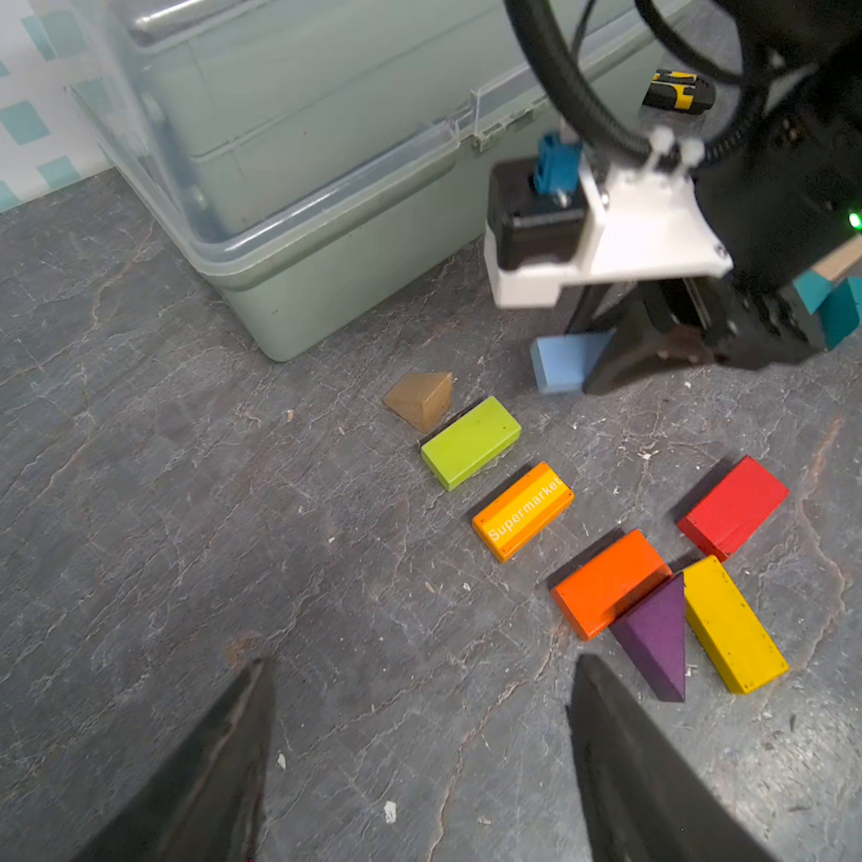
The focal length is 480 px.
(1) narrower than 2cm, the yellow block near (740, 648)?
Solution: no
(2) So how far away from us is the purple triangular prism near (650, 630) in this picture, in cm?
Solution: 24.2cm
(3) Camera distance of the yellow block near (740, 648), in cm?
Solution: 24.8cm
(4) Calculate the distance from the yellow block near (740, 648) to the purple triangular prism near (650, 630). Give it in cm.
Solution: 5.1cm
